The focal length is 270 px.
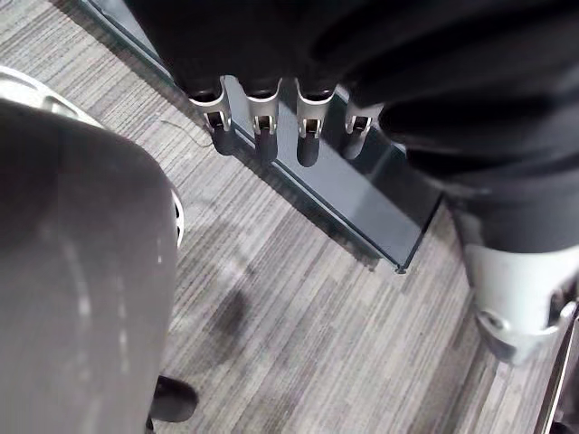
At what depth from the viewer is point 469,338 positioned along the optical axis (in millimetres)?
813

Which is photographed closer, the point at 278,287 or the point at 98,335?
the point at 98,335

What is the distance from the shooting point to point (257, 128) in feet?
0.466

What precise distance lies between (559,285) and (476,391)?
95.3 cm

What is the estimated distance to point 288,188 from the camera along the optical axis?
66.7cm

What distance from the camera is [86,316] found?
96 mm

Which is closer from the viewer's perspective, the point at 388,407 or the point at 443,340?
the point at 388,407

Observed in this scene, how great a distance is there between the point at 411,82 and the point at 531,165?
0.032 metres

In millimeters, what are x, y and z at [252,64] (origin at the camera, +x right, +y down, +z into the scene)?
(-13, -45, 77)

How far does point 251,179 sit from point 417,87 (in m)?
0.596

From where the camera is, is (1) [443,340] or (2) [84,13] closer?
(2) [84,13]

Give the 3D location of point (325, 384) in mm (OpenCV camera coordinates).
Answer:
(63, 372, 644)

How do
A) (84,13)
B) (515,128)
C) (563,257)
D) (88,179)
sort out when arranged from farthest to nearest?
1. (84,13)
2. (88,179)
3. (563,257)
4. (515,128)

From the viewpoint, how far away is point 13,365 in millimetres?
77

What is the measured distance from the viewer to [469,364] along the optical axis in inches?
31.57

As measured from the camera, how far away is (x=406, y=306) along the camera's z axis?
2.461 ft

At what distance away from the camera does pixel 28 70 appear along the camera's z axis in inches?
19.54

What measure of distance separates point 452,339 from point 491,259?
0.858 meters

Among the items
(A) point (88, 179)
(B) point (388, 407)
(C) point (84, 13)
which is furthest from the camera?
(B) point (388, 407)

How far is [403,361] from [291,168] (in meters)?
0.582

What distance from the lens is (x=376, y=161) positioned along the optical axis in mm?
586

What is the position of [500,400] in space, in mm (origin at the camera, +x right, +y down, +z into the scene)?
(610, 530, 830)

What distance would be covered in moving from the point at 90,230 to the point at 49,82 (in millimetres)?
621
